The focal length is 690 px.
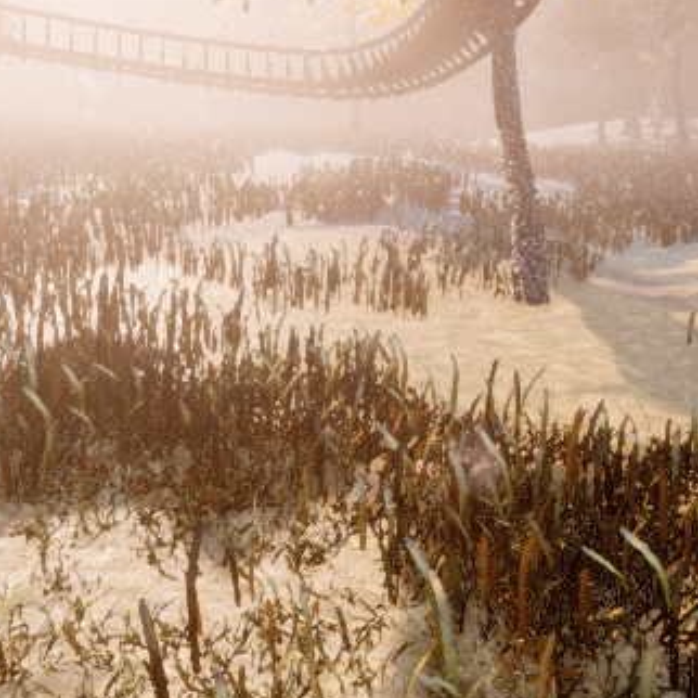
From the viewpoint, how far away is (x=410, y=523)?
7.27 metres

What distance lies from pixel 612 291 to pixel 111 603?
1357cm

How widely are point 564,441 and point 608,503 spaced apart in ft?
5.65

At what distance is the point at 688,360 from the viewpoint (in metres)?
11.9

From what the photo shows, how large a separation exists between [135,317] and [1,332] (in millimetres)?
2402

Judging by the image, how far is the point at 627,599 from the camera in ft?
20.1

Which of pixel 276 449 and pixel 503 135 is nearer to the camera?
pixel 276 449

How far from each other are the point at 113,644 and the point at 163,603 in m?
0.56

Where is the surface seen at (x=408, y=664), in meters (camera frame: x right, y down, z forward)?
(0.50, 2.49, 5.74)

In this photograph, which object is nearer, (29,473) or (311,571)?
(311,571)

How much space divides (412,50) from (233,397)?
1641 centimetres

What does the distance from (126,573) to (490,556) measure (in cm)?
351

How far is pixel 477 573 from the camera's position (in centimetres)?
629

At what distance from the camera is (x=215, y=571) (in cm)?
706

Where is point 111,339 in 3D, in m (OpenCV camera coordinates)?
(-3.53, -0.19, 10.67)

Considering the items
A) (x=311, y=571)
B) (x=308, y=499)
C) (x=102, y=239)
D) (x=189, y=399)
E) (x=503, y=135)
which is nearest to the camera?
(x=311, y=571)

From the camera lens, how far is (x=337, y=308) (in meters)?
14.3

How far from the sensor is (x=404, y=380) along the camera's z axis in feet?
32.8

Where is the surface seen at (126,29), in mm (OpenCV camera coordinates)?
(-9268, -13521, 28763)

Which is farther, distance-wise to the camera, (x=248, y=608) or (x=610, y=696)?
(x=248, y=608)

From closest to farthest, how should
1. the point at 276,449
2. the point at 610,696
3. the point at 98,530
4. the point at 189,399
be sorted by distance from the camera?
the point at 610,696 < the point at 98,530 < the point at 276,449 < the point at 189,399

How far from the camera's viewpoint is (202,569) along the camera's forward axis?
7094 mm

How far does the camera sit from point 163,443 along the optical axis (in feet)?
29.4
